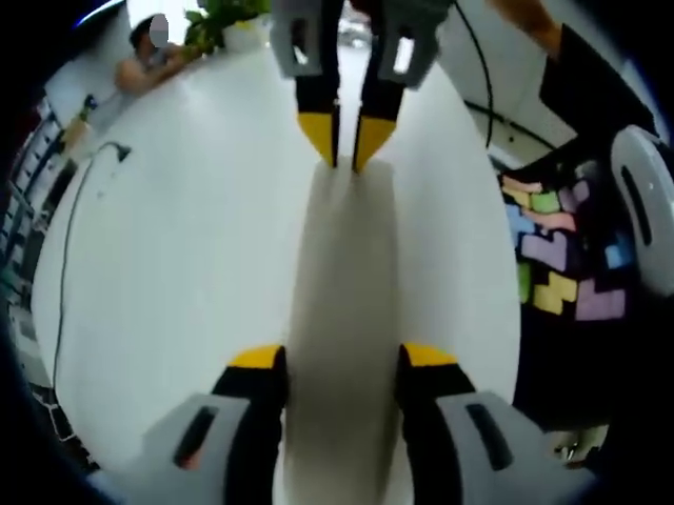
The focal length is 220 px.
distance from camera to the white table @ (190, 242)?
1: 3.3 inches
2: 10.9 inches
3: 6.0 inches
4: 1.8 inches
3
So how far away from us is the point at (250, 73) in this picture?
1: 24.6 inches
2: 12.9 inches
2
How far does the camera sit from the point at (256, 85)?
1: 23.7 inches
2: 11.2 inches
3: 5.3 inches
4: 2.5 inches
2
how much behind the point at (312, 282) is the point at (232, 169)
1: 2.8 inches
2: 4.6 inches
1
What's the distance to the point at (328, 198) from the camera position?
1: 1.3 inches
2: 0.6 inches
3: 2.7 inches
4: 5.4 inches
4
